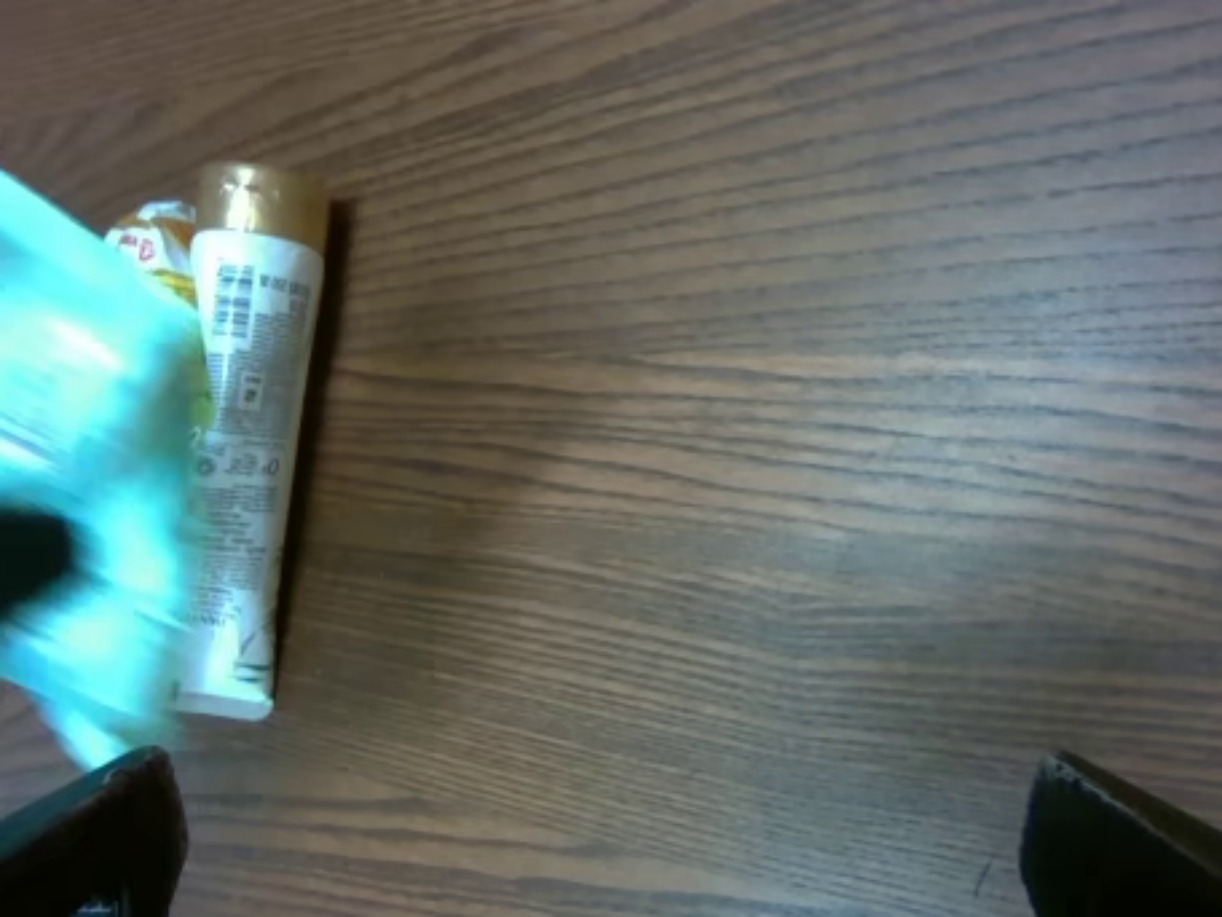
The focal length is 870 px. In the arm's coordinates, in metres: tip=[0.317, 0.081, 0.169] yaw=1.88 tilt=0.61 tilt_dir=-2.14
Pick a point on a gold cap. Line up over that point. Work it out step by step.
Gold cap: pixel (258, 199)
Going straight down, the gripper lands at: (846, 610)
Gap right in the image ≈ -0.198 m
Gap up in the image ≈ 0.139 m
Image right, in the arm's axes = (cos(yaw), sin(yaw)) = (cos(1.88), sin(1.88)) = (-0.304, 0.953)
Image up, in the arm's axes = (-sin(yaw), cos(yaw)) = (-0.953, -0.304)
Move = gap right · image right + gap up · image up = -0.198 · (-0.304, 0.953) + 0.139 · (-0.953, -0.304) = (-0.072, -0.231) m
Goal = tip + move = (0.317, 0.081) + (-0.072, -0.231) = (0.245, -0.150) m
Length of the move = √((-0.072)² + (-0.231)²) = 0.242 m
Lined up before moving (within 0.02 m)? 0.242 ≥ 0.02, so no
